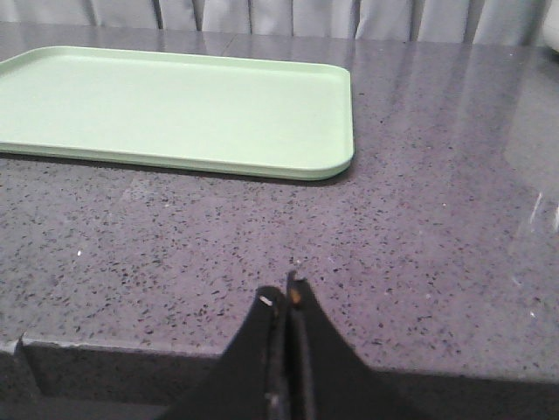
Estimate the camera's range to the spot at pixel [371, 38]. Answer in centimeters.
roughly 71.4 cm
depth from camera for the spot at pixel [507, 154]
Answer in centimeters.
roughly 34.7 cm
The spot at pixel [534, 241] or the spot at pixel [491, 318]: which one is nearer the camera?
the spot at pixel [491, 318]
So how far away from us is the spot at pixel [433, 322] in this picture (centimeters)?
roughly 19.5 cm
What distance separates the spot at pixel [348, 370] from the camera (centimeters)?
roughly 7.3 cm
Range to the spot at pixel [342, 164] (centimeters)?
roughly 29.4 cm
